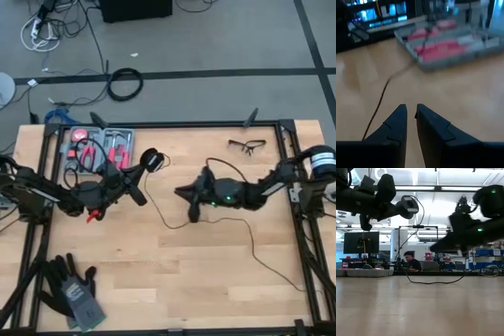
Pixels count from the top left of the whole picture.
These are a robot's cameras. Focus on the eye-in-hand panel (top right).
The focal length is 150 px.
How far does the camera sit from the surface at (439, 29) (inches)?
Approximately 18.8 inches.
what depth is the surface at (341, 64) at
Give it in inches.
15.1 inches, roughly.
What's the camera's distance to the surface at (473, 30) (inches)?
Roughly 16.8 inches.
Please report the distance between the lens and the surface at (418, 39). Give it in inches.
The surface at (418, 39) sits about 15.9 inches away.
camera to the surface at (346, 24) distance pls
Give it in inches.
The surface at (346, 24) sits about 17.3 inches away.
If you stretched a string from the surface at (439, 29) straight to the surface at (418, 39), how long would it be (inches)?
About 4.2 inches.
